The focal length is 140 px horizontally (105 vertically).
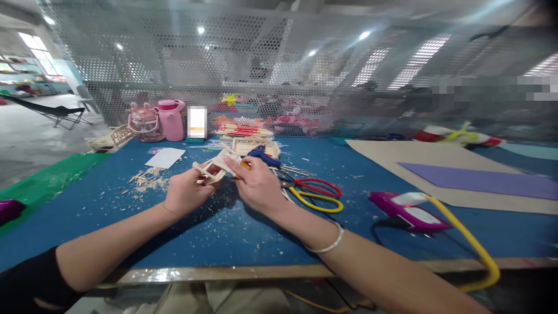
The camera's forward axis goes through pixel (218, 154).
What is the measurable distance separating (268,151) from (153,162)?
0.404 m

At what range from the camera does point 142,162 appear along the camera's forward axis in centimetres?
43.9

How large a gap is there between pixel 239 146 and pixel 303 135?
36.9 cm

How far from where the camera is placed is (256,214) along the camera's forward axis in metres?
0.282

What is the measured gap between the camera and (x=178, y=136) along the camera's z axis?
0.584 m

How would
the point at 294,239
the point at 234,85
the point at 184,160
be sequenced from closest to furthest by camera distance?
1. the point at 294,239
2. the point at 184,160
3. the point at 234,85

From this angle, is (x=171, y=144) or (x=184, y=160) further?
(x=171, y=144)

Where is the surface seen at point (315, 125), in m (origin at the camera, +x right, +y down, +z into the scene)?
(0.495, -0.197, 0.708)

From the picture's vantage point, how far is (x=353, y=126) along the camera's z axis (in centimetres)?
69.7

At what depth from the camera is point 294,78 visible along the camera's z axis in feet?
1.625

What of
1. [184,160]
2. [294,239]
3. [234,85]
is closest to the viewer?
[294,239]

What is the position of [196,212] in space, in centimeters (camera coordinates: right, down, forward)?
(-4.5, 15.6, 28.3)

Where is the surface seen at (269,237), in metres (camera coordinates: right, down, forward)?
(0.089, 0.191, 0.241)

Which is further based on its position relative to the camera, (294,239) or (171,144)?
(171,144)

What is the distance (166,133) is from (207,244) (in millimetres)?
504

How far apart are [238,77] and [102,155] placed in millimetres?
614

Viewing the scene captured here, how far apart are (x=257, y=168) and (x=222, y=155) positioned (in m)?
0.071

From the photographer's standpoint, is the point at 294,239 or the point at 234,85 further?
the point at 234,85

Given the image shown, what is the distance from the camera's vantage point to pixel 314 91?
21.06 inches

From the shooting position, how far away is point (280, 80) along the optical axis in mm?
501

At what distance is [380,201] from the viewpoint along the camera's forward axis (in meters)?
0.311

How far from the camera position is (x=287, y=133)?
661mm

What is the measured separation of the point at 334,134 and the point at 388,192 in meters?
0.466
